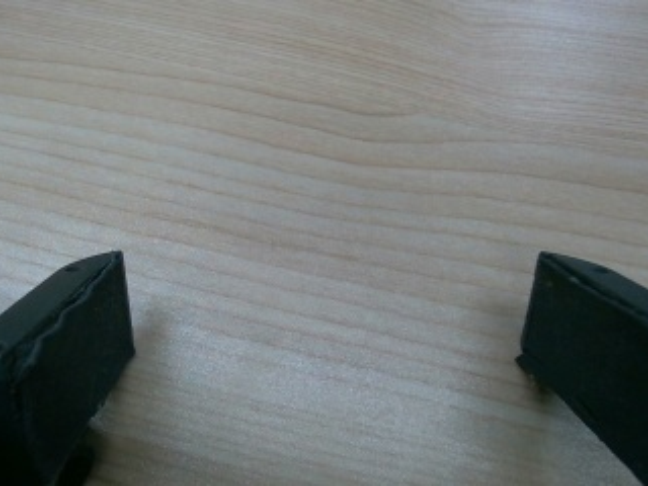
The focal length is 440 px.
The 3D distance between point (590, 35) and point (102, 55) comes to 6.3 inches.
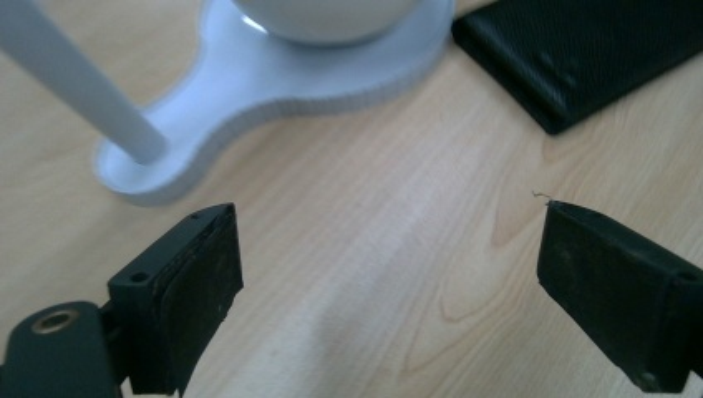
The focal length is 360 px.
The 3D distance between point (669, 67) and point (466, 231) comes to 5.9 inches.
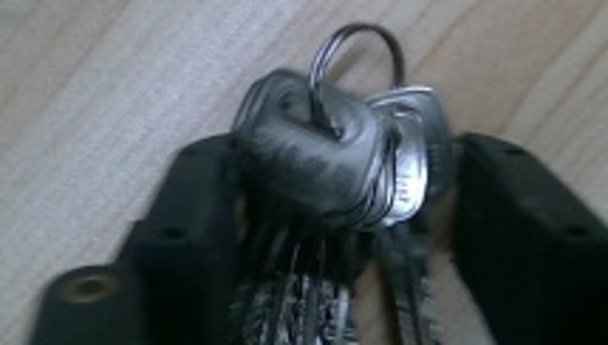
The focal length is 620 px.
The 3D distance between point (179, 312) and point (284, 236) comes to 1.0 inches.
